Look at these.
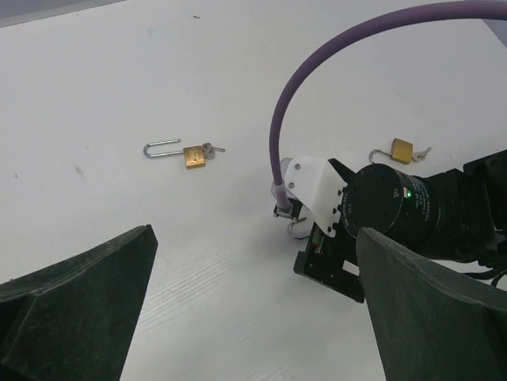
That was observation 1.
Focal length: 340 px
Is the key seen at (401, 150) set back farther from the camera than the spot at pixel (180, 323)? Yes
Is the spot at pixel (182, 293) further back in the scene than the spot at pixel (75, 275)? Yes
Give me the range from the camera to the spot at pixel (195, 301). Approx. 426 millimeters
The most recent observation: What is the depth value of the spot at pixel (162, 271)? Approx. 433 millimeters
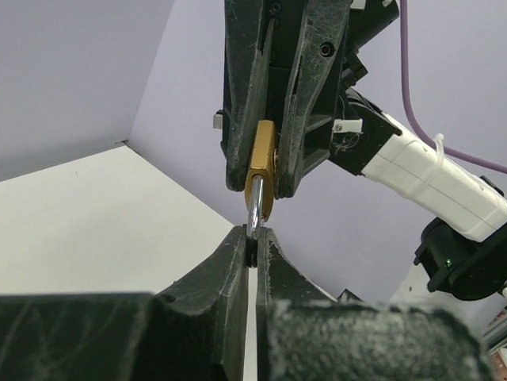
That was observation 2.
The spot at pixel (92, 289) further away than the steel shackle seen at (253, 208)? Yes
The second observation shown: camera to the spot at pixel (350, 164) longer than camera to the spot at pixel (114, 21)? No
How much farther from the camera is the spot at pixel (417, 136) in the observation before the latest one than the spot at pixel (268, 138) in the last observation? 420 millimeters
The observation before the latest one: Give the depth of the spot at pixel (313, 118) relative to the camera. Approx. 551 millimeters
